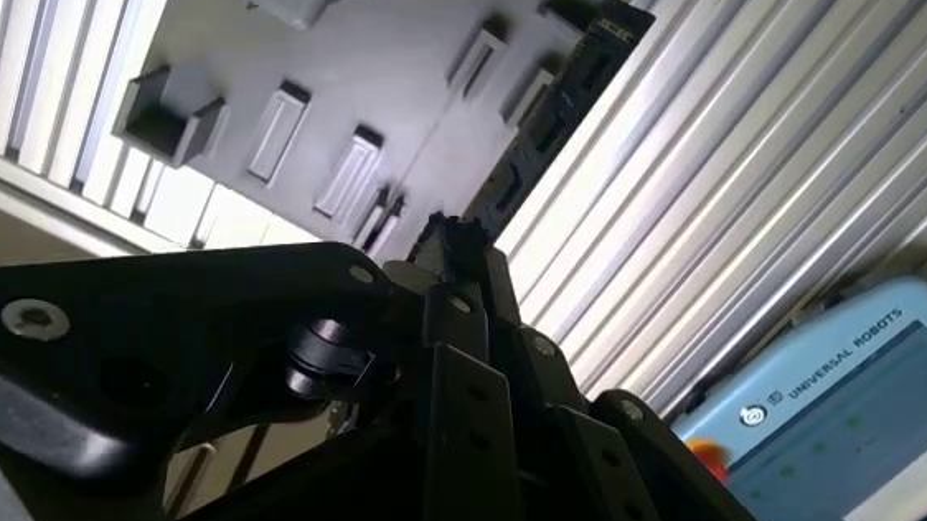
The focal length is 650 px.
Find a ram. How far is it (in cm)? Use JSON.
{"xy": [556, 106], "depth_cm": 15.0}
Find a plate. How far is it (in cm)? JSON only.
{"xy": [393, 46], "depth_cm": 34.8}
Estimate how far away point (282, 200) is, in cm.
39.1
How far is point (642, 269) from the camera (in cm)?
41.4
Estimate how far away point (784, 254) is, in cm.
40.4
